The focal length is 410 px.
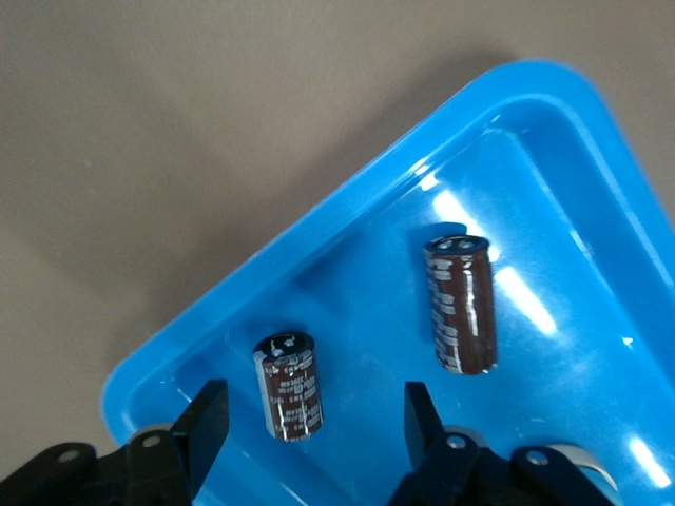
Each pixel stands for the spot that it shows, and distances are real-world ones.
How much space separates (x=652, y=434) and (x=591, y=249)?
0.426ft

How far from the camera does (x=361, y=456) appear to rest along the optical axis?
24.0 centimetres

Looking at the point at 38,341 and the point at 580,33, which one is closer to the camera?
the point at 580,33

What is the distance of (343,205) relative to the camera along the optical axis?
16.1 cm

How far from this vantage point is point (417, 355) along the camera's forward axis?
0.219 m

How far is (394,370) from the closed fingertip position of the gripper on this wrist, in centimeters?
7.0

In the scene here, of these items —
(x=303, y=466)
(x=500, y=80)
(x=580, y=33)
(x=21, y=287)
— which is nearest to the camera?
(x=500, y=80)

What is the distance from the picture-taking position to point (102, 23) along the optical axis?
169mm

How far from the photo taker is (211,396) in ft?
0.459

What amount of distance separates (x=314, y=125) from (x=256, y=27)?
0.046 meters

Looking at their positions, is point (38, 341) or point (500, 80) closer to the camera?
point (500, 80)

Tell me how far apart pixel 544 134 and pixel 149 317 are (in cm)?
20.7

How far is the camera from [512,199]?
19.3cm

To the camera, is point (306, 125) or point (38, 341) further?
point (38, 341)

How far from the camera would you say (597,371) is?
0.224m

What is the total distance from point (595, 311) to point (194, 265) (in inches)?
8.18

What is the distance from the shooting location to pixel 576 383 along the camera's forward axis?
0.226 meters

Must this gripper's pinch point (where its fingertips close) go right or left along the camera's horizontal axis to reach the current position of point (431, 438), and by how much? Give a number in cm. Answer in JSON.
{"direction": "right", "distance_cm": 3.7}

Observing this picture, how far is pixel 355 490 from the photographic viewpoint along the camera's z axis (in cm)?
24.8

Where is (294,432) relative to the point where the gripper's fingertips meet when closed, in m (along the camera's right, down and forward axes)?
(-0.012, 0.024, 0.037)

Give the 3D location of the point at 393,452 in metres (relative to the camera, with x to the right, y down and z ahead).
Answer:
(0.031, 0.115, 0.240)

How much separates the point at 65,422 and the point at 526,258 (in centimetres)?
26.6

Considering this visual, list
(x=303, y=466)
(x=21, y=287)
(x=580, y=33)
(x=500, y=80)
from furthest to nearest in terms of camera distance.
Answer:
(x=303, y=466) → (x=21, y=287) → (x=580, y=33) → (x=500, y=80)

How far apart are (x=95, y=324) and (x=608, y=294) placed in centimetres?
26.6

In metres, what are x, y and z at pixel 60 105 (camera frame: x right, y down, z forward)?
(-0.123, -0.067, 0.178)

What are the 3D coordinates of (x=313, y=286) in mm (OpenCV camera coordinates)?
(-14, 14, 205)

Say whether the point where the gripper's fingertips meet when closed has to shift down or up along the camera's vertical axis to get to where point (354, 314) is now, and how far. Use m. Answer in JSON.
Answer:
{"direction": "up", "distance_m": 0.033}
